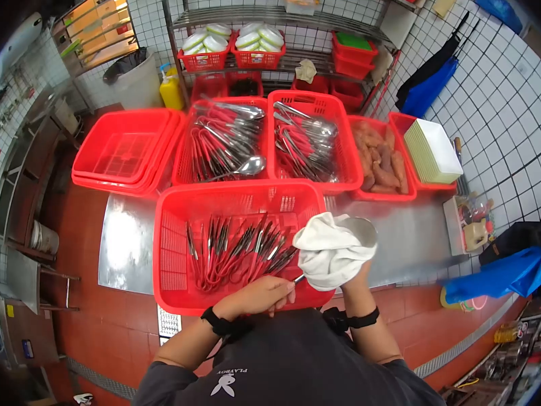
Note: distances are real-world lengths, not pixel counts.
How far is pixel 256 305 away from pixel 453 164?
99.5 cm

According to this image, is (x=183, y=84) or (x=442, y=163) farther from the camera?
(x=183, y=84)

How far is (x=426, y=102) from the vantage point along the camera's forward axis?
1.04 m

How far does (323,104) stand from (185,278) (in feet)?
2.93

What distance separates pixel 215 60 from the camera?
132.6 centimetres

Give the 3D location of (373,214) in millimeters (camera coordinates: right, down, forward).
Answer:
(433, 45, 796)

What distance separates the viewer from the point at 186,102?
1.82 meters

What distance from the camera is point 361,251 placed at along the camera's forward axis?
306 mm

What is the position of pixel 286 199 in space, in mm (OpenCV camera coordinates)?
(56, -14, 729)

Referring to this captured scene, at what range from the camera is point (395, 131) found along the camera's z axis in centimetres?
84.4

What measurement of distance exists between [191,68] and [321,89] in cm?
125.4

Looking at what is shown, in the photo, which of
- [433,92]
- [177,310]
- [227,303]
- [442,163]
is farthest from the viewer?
[433,92]

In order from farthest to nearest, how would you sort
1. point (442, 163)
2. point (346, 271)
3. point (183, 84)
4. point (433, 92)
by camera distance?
point (183, 84) > point (433, 92) > point (442, 163) > point (346, 271)

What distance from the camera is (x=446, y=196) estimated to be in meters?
0.80

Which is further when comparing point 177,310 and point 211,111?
point 211,111

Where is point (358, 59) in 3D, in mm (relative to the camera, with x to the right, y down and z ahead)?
(793, -1325, 1449)

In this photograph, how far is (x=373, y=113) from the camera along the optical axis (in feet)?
6.01

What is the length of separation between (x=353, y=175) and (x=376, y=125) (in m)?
0.35

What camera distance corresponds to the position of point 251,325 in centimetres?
37.7

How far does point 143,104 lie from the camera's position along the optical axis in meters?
1.79

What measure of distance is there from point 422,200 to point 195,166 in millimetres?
1035

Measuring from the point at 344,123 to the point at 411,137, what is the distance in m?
0.39

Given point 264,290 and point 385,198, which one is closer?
point 264,290
